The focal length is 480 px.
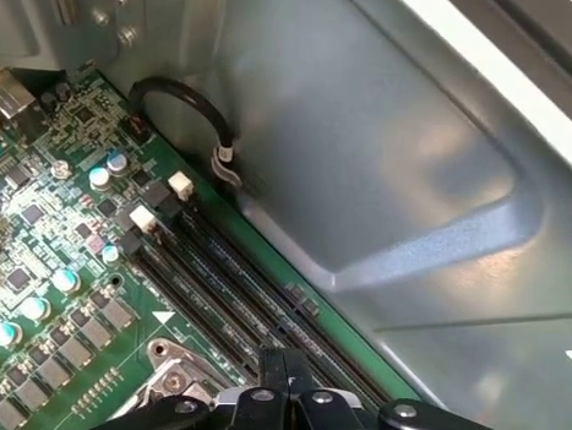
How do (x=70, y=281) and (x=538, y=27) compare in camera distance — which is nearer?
(x=538, y=27)

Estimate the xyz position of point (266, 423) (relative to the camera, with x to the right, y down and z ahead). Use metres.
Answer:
(-0.004, 0.042, 0.094)

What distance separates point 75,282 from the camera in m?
0.18

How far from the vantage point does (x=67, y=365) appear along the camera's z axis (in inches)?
6.82

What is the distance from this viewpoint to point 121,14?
0.496 ft

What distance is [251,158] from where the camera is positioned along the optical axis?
0.576ft

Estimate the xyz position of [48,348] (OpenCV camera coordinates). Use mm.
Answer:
(-91, 51, 174)

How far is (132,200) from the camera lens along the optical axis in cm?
19.8

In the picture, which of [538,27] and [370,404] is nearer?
[538,27]

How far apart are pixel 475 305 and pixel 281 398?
2.30 inches

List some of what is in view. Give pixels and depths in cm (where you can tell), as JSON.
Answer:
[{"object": "black cable", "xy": [178, 92]}, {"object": "grey case wall", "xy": [403, 186], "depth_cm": 12.4}]

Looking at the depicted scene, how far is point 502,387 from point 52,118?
19.7cm

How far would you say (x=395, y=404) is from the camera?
111 mm

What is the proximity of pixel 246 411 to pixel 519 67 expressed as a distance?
0.08 metres

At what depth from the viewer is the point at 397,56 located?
95mm

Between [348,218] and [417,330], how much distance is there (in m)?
0.05

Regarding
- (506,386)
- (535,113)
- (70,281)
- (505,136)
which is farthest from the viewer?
(70,281)

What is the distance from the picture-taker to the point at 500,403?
0.529 ft
